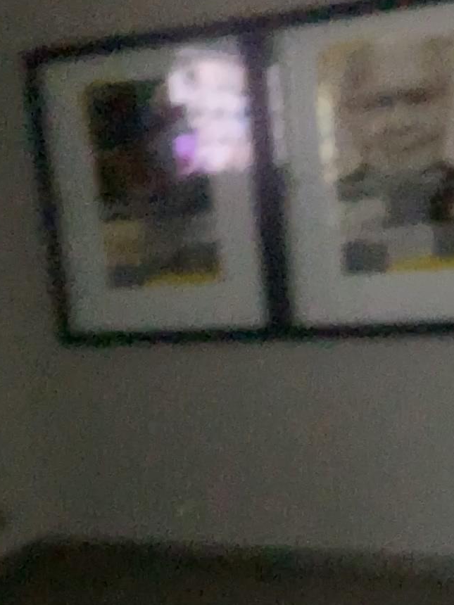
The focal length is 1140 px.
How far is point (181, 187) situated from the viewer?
167 inches

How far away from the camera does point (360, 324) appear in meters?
4.00

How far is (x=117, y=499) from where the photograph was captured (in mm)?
4563

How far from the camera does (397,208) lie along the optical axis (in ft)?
12.7

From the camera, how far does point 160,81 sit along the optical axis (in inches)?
165

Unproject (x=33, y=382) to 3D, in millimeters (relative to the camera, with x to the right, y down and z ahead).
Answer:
(-780, 327, 4673)

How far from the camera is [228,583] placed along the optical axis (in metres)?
4.12

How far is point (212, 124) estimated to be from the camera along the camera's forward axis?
414cm

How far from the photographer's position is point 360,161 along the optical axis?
3.92m

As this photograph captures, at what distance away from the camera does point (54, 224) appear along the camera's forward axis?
4.53 m
